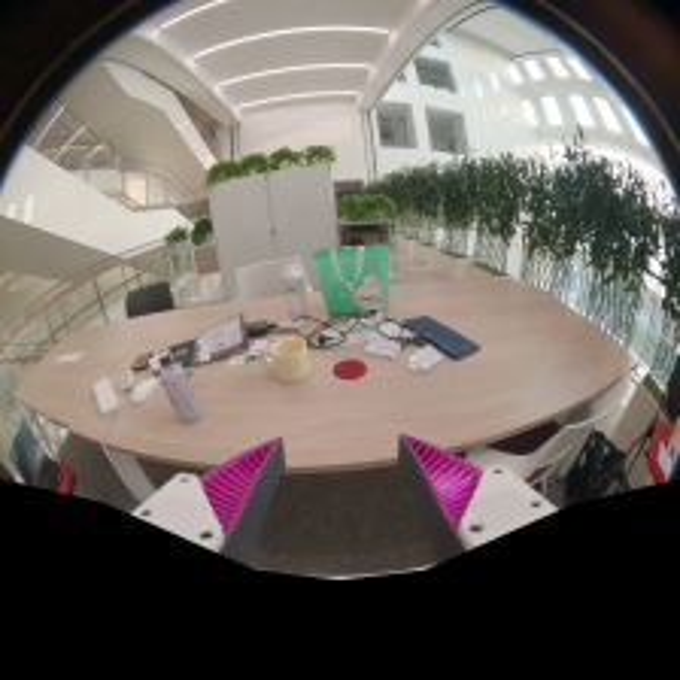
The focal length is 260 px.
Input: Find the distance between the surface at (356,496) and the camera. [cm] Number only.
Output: 130.7
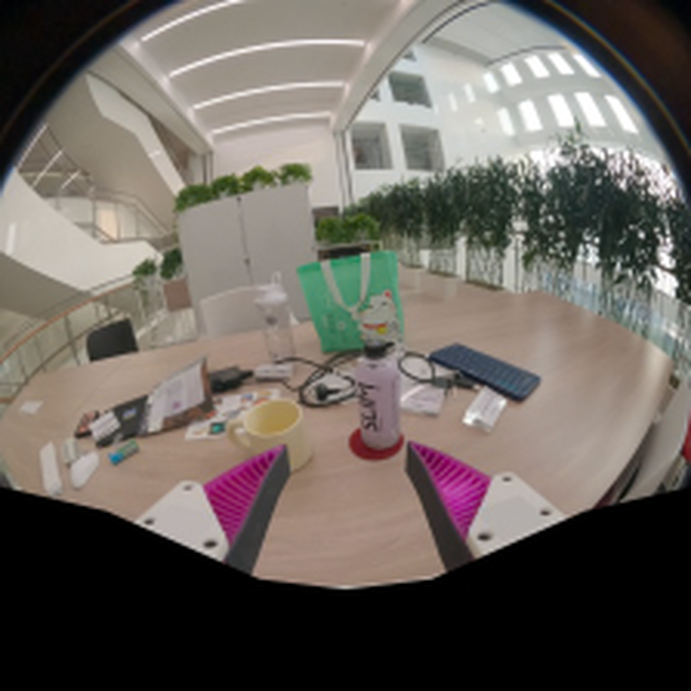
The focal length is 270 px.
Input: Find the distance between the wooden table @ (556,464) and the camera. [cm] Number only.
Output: 28.3
